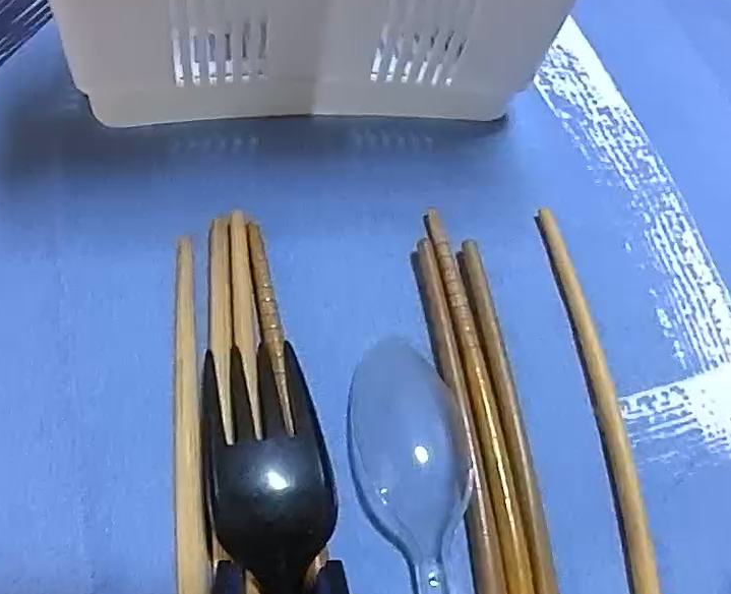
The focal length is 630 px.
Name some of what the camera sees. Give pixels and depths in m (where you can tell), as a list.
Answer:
- clear plastic spoon (408, 456)
- black plastic fork (270, 464): 0.130 m

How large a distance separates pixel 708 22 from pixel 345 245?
26.2cm

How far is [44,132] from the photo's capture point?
17.4cm

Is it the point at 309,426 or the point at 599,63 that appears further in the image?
the point at 599,63

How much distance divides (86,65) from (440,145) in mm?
107

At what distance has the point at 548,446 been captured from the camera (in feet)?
0.51

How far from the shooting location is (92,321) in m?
0.15

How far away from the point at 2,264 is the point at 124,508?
7.7cm

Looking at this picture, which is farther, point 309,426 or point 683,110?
point 683,110

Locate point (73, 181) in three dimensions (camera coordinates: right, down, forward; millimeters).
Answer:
(-83, -37, 167)

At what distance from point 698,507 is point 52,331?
186 millimetres

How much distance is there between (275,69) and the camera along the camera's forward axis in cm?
16.7

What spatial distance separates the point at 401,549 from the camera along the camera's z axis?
0.14 metres

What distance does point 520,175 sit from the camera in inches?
7.67

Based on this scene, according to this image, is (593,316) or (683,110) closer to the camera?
(593,316)

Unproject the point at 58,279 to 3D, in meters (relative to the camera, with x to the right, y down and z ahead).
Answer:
(-0.081, -0.007, 0.153)

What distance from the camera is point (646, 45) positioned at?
25.0 centimetres

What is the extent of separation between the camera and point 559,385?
0.17m
